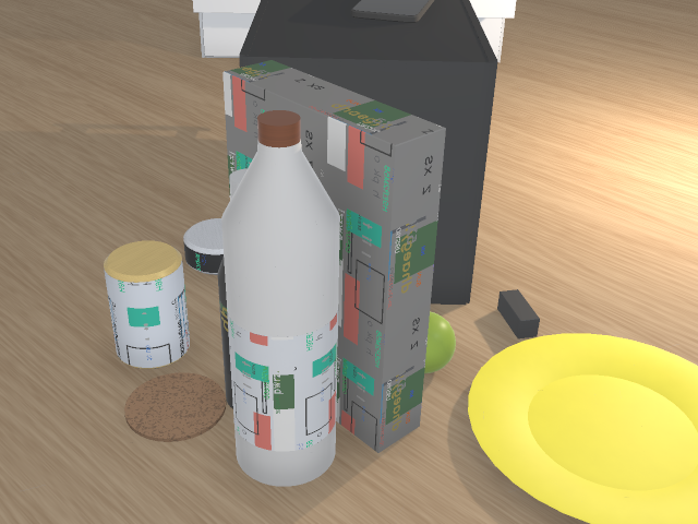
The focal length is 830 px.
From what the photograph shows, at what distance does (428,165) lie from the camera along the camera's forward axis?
62.2 cm

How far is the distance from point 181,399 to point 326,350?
206 mm

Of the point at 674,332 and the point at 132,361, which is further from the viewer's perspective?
the point at 674,332

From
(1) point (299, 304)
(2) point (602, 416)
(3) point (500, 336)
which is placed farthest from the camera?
(3) point (500, 336)

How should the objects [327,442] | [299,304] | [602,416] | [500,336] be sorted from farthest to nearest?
[500,336] > [602,416] > [327,442] > [299,304]

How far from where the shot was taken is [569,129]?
1408mm

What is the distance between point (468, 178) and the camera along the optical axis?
864 millimetres

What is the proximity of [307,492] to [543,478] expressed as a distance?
7.84 inches

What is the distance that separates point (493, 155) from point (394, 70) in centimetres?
53.4

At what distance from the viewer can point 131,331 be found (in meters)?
0.81

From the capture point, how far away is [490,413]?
2.527 feet

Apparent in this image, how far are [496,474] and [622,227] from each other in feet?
1.68

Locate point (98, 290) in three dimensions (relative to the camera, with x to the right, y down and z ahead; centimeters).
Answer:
(-28.6, 3.3, 95.2)

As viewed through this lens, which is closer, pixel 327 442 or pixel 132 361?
pixel 327 442

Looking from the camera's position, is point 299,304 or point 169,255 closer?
point 299,304

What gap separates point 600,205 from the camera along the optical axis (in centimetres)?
116.6

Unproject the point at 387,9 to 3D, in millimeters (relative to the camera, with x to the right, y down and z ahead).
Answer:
(43, -282, 932)

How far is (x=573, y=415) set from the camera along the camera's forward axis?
782 millimetres

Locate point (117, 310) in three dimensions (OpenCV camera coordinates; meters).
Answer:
(-0.222, 0.047, 0.801)

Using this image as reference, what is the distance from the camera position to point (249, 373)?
0.65m

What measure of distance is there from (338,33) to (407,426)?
41.1 centimetres

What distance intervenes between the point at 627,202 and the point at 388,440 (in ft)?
2.01

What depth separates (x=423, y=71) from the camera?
80.6 centimetres
